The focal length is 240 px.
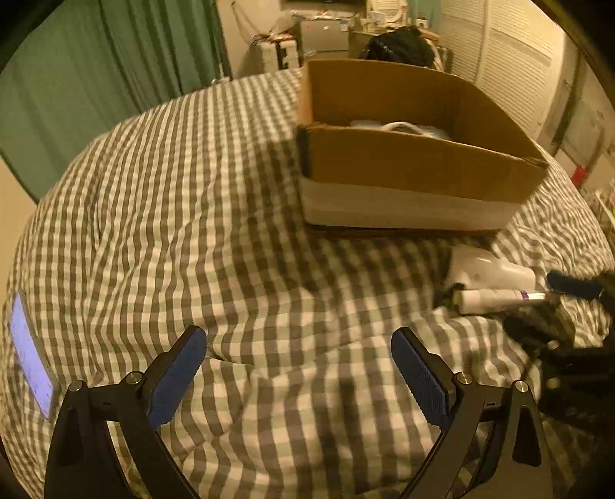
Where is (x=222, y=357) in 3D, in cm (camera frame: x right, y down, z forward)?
(-5.8, 7.1, 16.4)

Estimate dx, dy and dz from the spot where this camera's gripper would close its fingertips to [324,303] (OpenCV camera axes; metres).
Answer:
(0.020, -0.004, 0.047)

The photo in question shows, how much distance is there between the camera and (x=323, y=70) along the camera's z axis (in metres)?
0.210

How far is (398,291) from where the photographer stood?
0.592 ft

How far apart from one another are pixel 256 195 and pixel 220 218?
0.157 feet

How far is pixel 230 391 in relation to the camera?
5.32 inches

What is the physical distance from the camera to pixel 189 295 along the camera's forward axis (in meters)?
0.190

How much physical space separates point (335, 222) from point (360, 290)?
0.058 metres

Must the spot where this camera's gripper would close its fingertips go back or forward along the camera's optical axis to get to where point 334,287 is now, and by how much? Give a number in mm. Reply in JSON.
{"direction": "forward", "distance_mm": 54}

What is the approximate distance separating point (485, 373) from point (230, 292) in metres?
0.217

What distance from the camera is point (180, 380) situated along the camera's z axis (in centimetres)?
7.9

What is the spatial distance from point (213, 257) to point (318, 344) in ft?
0.391

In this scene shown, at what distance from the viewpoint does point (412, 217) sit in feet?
0.567

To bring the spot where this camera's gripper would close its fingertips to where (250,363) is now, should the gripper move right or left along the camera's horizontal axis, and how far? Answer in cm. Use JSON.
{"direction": "left", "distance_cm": 3.4}

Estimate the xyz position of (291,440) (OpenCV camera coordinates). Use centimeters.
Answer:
(-0.4, 10.7, 11.4)

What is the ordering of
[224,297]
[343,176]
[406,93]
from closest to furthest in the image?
1. [343,176]
2. [224,297]
3. [406,93]

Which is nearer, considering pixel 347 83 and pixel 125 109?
pixel 347 83

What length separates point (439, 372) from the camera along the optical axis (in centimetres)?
7.0

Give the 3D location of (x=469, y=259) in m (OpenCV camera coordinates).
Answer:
(0.149, -0.003, 0.166)

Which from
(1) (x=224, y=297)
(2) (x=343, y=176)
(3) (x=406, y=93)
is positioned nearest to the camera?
(2) (x=343, y=176)

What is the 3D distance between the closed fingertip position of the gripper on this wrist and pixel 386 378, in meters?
0.071

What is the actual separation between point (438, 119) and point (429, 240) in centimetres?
20.5

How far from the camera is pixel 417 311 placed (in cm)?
17.4

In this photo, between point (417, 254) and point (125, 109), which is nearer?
point (417, 254)

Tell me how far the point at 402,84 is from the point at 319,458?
0.381 m

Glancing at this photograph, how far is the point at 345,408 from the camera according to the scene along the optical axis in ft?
0.412

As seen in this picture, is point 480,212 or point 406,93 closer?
point 480,212
